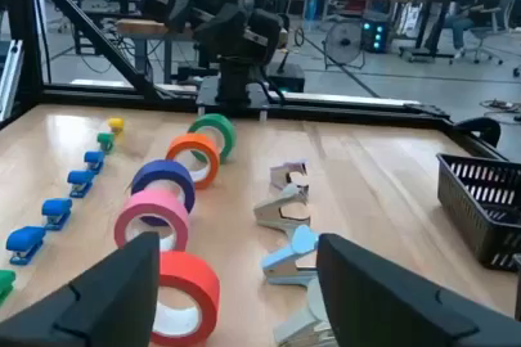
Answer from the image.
Relative to the gripper's fingertips, which is closer, the blue roll @ <161, 170> or the orange tape roll @ <184, 325>?
A. the orange tape roll
B. the blue roll
Answer:
A. the orange tape roll
To get the pink tape roll @ <156, 202> to the horizontal middle of the wrist-camera image, which way does it need to be moved sideways?
A. right
B. left
Answer:
A. right
Image-space vertical direction of the orange tape roll @ <184, 325> relative to the pink tape roll @ <156, 202>: up or down?
A. down
B. up
Answer:
A. down
Picture the gripper moving 100 millimetres forward the way it points: would its fingertips end up short of the pink tape roll @ <156, 202>?
A. Yes
B. No
Answer:
A. Yes
